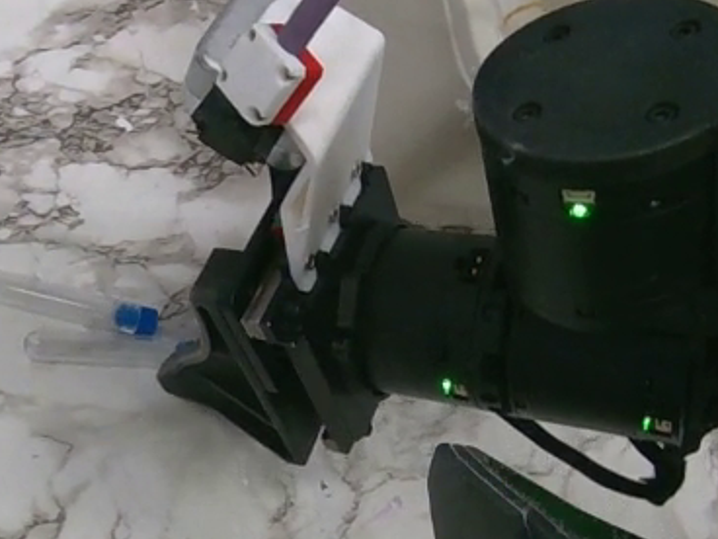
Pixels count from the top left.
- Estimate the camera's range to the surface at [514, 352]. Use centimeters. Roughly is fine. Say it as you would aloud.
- twenty-five centimetres
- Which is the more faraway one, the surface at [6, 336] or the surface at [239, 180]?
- the surface at [239, 180]
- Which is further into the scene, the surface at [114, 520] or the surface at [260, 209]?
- the surface at [260, 209]
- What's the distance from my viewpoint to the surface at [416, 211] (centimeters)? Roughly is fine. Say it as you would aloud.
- forty-four centimetres
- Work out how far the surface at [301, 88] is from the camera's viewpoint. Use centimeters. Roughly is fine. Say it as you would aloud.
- twenty-three centimetres
